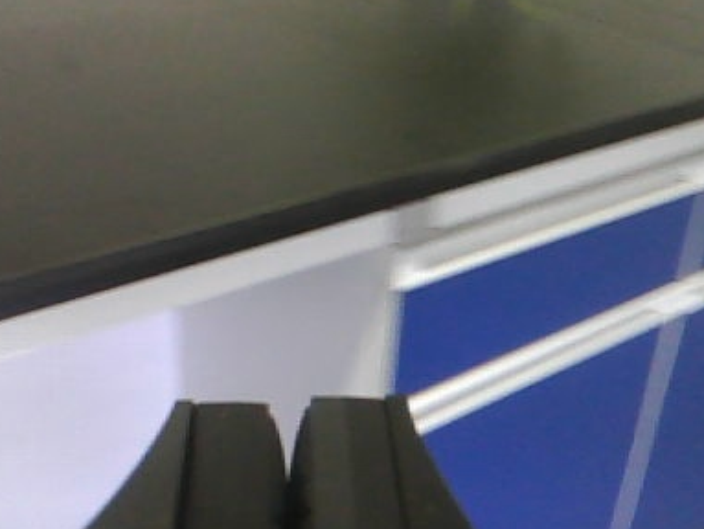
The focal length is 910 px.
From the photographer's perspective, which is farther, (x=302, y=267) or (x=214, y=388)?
(x=214, y=388)

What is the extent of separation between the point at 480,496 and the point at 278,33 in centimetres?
46.8

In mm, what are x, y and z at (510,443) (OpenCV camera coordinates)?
(143, 163, 845)

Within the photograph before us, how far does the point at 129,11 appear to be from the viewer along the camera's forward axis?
2.816 ft

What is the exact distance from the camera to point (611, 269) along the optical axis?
82.0cm

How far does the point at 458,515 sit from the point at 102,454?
1.00 m

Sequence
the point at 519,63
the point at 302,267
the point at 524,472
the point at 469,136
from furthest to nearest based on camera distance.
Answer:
the point at 524,472, the point at 519,63, the point at 469,136, the point at 302,267

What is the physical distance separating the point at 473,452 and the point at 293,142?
356mm

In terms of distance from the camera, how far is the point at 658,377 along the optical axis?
0.97 metres

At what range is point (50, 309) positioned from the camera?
458 millimetres

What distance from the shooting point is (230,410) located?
11.4 centimetres

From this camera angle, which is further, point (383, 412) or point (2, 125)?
point (2, 125)

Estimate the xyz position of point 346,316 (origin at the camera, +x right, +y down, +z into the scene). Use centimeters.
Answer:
(-0.5, 4.1, 71.3)

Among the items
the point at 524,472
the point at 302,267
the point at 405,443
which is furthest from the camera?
the point at 524,472

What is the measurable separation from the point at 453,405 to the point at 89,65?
1.344 ft

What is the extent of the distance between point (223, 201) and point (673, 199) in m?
0.47

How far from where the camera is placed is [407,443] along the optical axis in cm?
11.0

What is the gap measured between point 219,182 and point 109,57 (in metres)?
0.25

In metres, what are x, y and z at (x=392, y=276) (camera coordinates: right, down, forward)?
(0.029, 0.009, 0.661)

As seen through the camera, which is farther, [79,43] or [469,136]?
[79,43]

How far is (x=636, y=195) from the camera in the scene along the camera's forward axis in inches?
31.23

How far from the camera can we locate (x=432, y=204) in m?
0.62

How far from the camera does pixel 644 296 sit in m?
0.88
